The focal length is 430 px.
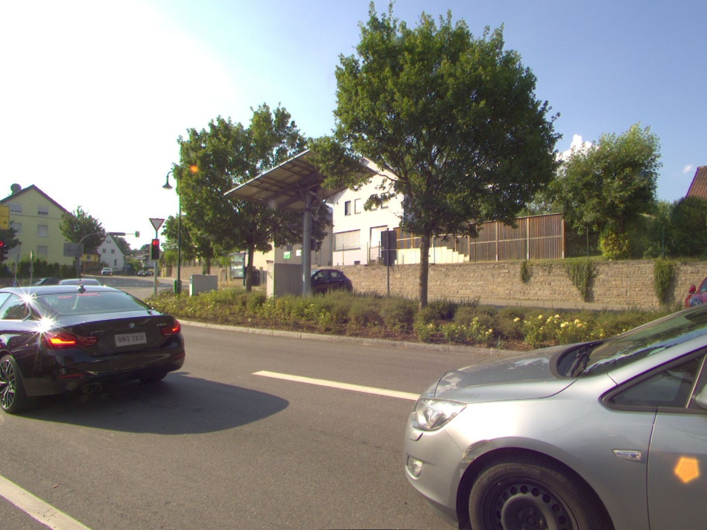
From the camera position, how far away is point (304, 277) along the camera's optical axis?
49.7 ft

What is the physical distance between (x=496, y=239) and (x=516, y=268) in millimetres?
3929

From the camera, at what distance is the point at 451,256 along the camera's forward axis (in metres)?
30.1

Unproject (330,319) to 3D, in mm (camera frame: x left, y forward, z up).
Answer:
(589, 11474, -1401)

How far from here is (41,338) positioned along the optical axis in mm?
4833

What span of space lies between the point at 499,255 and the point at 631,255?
7.51 metres

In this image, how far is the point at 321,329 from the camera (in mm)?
10736

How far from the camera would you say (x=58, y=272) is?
5145 centimetres

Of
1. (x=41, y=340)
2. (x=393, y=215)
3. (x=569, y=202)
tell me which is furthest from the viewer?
(x=393, y=215)

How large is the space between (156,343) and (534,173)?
7.75m

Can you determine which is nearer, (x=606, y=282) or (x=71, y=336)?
(x=71, y=336)

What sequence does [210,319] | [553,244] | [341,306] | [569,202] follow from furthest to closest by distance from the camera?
[553,244], [569,202], [210,319], [341,306]

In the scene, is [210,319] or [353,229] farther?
[353,229]

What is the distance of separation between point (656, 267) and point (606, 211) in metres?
3.41

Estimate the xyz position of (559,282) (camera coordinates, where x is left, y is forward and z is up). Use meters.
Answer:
(-10.47, 21.63, -0.82)

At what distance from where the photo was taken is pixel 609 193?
18.6 m

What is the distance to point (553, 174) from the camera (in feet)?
32.5

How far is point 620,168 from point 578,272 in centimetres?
508

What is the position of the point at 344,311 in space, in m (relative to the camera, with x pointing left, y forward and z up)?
(0.24, 11.54, -1.20)

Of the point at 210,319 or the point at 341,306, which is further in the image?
the point at 210,319

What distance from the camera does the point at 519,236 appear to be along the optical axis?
25844mm

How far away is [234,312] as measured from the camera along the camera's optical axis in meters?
14.5

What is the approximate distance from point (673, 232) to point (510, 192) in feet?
48.4
